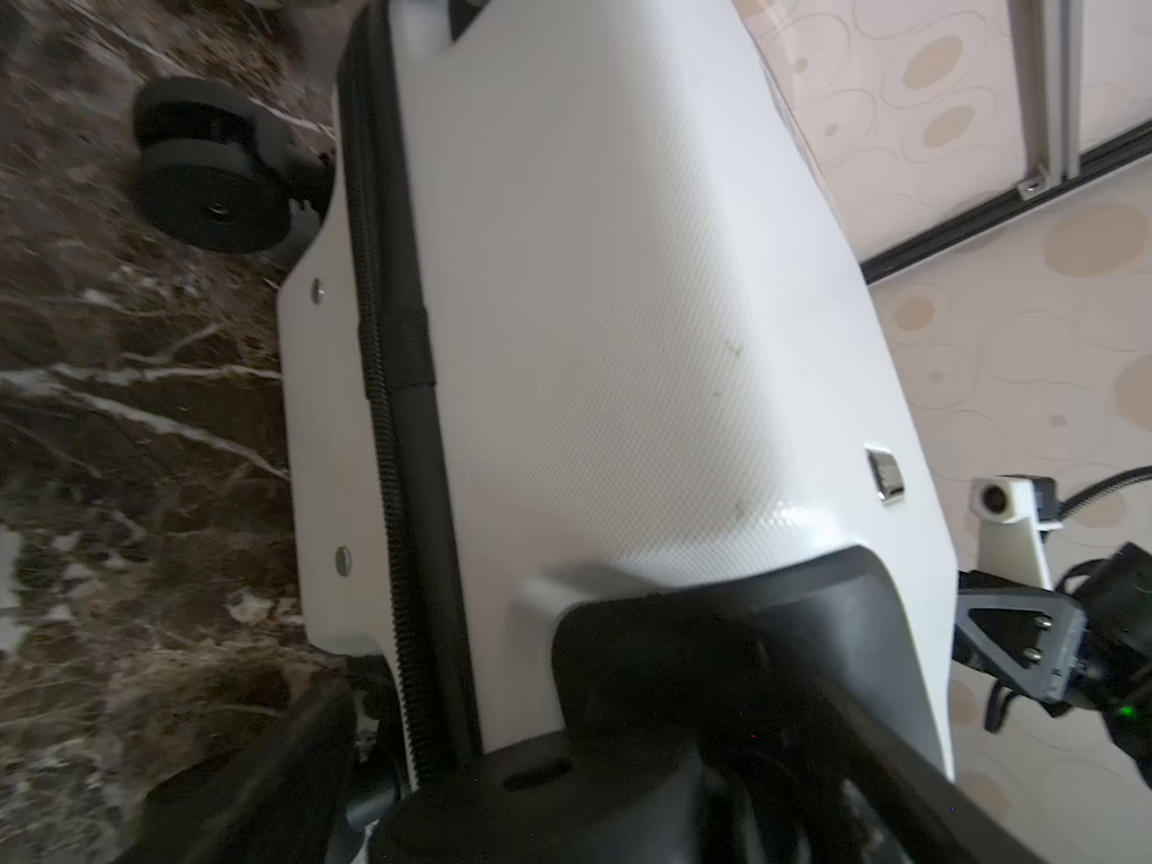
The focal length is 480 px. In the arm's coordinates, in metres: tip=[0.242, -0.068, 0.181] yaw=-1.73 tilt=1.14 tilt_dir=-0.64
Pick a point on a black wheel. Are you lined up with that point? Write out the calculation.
Black wheel: pixel (212, 196)
Spot straight below the gripper: (521, 702)
Offset right in the picture ≈ -0.086 m
Offset up in the picture ≈ 0.172 m
Picture right, in the arm's axes = (cos(yaw), sin(yaw)) = (cos(-1.73), sin(-1.73)) = (-0.159, -0.987)
Picture up, in the arm's axes = (-sin(yaw), cos(yaw)) = (0.987, -0.159)
Move = offset right · picture right + offset up · picture up = -0.086 · (-0.159, -0.987) + 0.172 · (0.987, -0.159) = (0.183, 0.058) m
Target = tip + move = (0.242, -0.068) + (0.183, 0.058) = (0.425, -0.010) m
Distance to move = √(0.183² + 0.058²) = 0.192 m
Lined up (within 0.02 m)? 0.192 ≥ 0.02, so no
